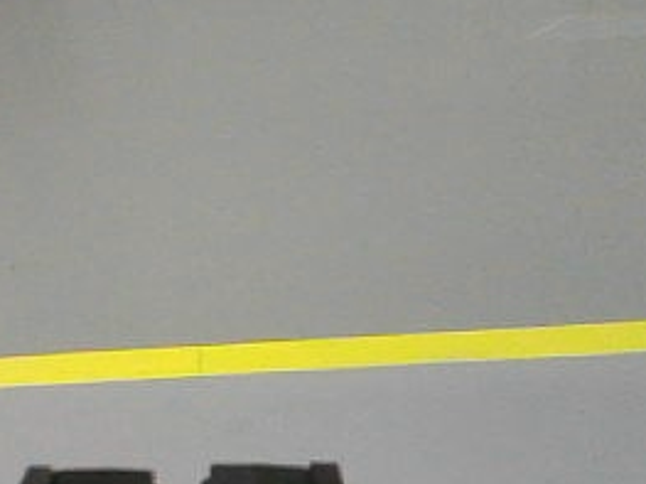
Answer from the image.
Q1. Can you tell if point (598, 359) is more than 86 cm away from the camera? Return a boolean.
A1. true

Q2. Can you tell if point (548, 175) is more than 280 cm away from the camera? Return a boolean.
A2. false

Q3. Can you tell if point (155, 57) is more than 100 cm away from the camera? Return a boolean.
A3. true

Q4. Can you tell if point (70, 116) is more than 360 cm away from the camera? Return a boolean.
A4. false

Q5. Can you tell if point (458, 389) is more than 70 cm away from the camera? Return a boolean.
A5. true

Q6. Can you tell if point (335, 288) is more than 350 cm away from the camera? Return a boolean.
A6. false

